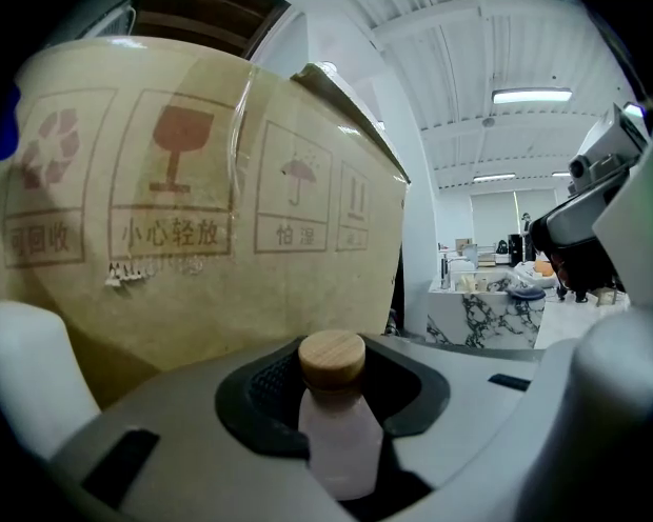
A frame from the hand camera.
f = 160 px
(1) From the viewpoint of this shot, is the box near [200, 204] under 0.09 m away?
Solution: yes
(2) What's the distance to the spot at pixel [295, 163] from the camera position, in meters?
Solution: The camera is 0.084 m from the spot at pixel [295, 163].
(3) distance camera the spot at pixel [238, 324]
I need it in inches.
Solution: That's 2.9 in.
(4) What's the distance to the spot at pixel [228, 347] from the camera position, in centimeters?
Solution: Estimated at 8.8 cm.
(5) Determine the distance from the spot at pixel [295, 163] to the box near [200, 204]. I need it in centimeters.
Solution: Best guess: 5.6 cm.
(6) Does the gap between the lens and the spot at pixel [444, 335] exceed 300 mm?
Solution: yes
